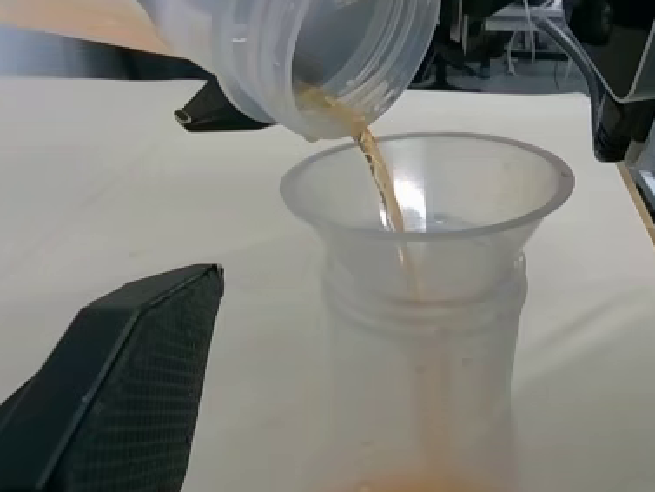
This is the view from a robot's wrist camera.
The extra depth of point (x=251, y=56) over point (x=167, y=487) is 0.056 m.
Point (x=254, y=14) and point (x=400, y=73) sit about 0.037 m from each other.
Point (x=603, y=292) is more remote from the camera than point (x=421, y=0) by 0.198 m.
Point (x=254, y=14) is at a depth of 0.131 m.
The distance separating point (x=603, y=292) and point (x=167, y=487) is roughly 0.308 m.
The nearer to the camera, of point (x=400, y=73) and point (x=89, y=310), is point (x=89, y=310).
